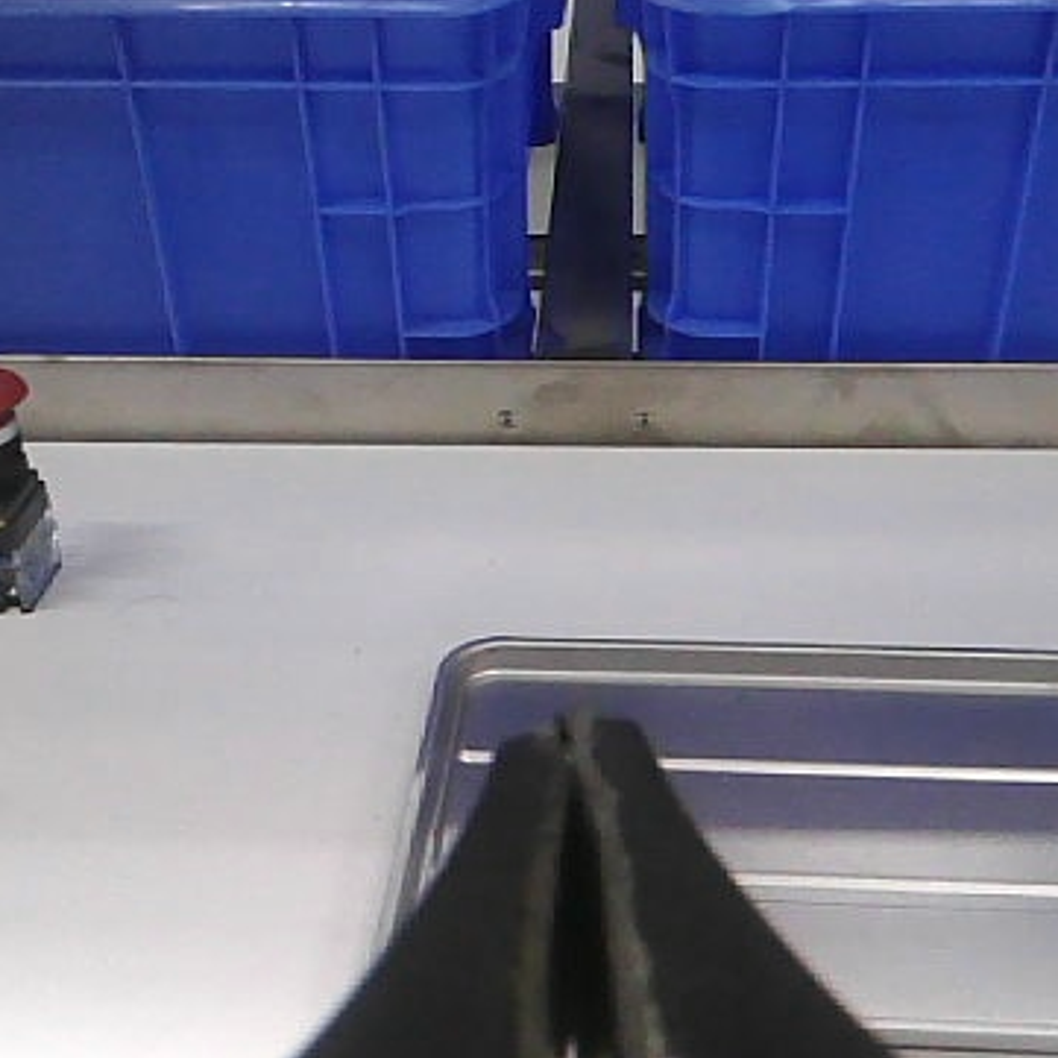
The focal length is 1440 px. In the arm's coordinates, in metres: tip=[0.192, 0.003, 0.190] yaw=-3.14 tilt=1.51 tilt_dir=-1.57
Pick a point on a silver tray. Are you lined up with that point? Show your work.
Silver tray: pixel (1018, 851)
Spot straight below the gripper: below the image
Error right in the image ≈ 0.108 m
Error up in the image ≈ 0.206 m
Image right, in the arm's axes = (cos(yaw), sin(yaw)) = (cos(-3.14), sin(-3.14)) = (-1.000, -0.002)
Image up, in the arm's axes = (-sin(yaw), cos(yaw)) = (0.002, -1.000)
Move = error right * image right + error up * image up = 0.108 * (-1.000, -0.002) + 0.206 * (0.002, -1.000) = (-0.108, -0.206) m
Goal = tip + move = (0.192, 0.003) + (-0.108, -0.206) = (0.084, -0.203) m
Distance to move = sqrt((-0.108)^2 + (-0.206)^2) = 0.233 m
Lined up (within 0.02 m)? 0.233 >= 0.02, so no
